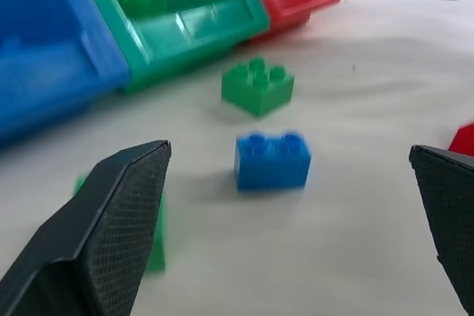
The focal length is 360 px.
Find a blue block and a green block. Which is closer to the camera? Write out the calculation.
Blue block: pixel (270, 162), depth ≈ 15.4 cm
Green block: pixel (258, 86), depth ≈ 20.5 cm
Comparison: 15.4 < 20.5
Answer: blue block
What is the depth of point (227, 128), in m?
0.20
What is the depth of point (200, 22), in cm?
21.7
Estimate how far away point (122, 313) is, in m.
0.07
